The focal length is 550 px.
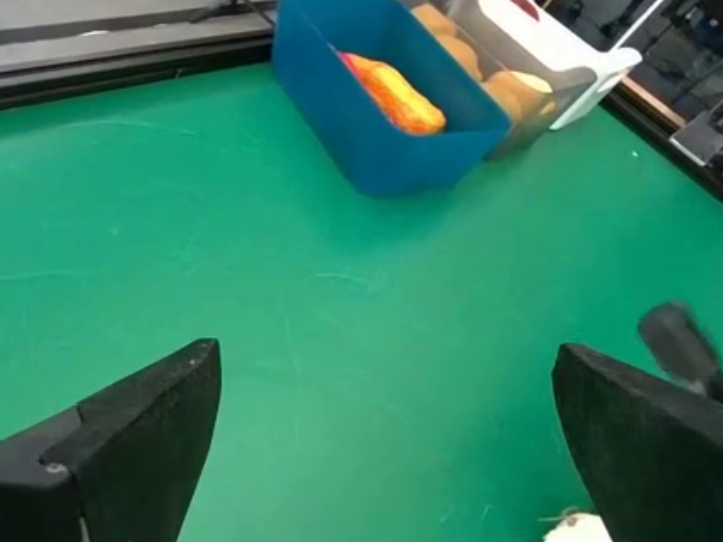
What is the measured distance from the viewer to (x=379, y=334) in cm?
33.8

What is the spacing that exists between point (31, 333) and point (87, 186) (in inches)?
4.07

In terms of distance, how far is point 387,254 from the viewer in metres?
0.386

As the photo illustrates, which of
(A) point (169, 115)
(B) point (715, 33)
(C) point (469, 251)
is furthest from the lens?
(B) point (715, 33)

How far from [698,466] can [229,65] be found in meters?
0.447

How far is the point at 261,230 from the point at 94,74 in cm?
15.8

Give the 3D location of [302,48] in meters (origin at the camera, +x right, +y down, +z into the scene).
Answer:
(-0.045, -0.169, 0.419)

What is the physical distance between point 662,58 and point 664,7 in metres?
0.080

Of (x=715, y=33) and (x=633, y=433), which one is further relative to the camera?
(x=715, y=33)

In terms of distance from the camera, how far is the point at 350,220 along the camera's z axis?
392 millimetres

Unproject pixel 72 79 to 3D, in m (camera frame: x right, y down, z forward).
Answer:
(-0.191, -0.127, 0.351)

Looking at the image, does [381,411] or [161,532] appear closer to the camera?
[161,532]

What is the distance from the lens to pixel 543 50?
1.854ft

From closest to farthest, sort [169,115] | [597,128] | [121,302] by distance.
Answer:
[121,302]
[169,115]
[597,128]

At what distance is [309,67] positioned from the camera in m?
0.419

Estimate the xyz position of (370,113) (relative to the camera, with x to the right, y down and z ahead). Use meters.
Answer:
(0.006, -0.107, 0.376)

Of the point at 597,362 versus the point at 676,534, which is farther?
the point at 597,362

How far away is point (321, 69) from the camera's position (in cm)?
40.7

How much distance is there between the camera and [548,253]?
469 millimetres

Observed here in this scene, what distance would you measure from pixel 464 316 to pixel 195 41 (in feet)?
0.950

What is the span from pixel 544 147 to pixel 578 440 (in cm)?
53.7

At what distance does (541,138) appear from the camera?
0.597 metres

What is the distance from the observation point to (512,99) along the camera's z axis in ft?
1.660
